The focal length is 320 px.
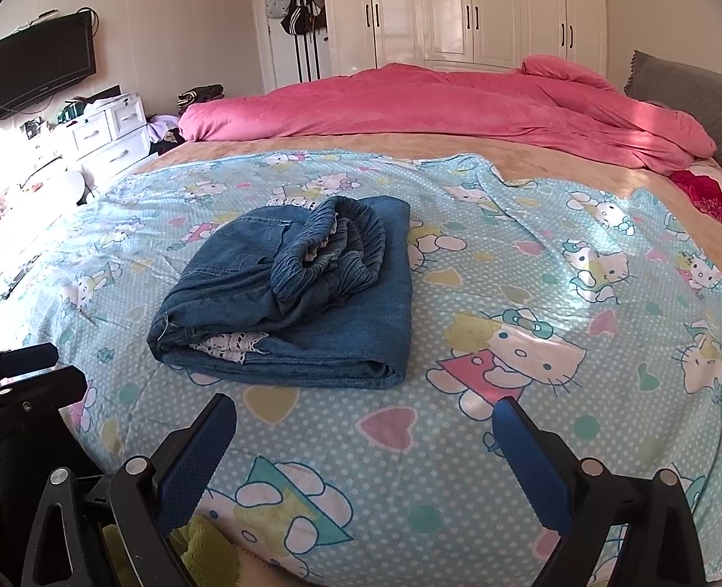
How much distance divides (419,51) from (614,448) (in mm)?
2836

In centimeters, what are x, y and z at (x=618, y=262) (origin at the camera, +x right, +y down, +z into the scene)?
(28.5, -4.0, 26.8)

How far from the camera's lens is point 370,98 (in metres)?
0.714

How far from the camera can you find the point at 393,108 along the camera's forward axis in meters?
0.698

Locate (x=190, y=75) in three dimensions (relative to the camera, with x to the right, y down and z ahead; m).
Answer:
(-1.394, -1.815, 1.879)

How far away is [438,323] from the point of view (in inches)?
8.85

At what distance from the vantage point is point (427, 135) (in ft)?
2.254

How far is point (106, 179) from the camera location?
3.892ft

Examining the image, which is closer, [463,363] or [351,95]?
[463,363]

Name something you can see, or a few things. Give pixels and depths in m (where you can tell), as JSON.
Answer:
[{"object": "grey headboard", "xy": [721, 104]}, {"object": "pants", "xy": [295, 291], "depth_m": 0.203}, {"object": "rumpled pink duvet", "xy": [445, 104], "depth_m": 0.683}, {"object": "wall TV", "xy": [38, 78]}, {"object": "white dresser", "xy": [108, 130]}]

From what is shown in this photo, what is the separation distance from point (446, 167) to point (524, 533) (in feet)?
1.648

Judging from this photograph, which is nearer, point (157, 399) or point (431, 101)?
point (157, 399)

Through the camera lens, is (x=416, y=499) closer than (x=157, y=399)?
Yes

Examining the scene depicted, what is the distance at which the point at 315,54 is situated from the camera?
8.672ft

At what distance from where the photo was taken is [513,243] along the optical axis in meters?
0.313

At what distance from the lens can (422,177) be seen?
0.447 m

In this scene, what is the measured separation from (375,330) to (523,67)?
119.6 cm

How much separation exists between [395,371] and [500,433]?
0.273 feet
